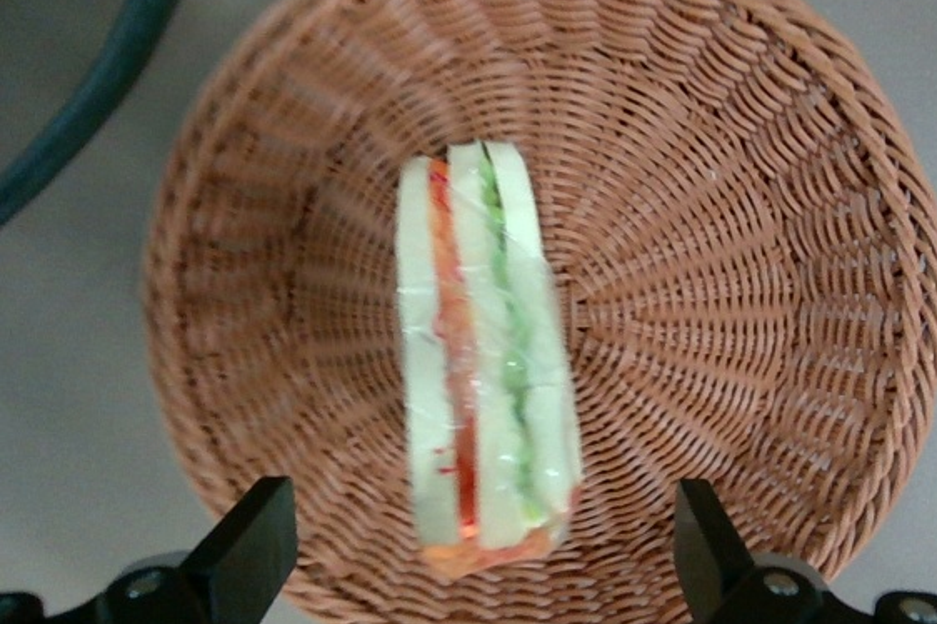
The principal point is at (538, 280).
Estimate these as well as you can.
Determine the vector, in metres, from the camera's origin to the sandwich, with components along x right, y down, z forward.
[-0.015, 0.024, 0.192]
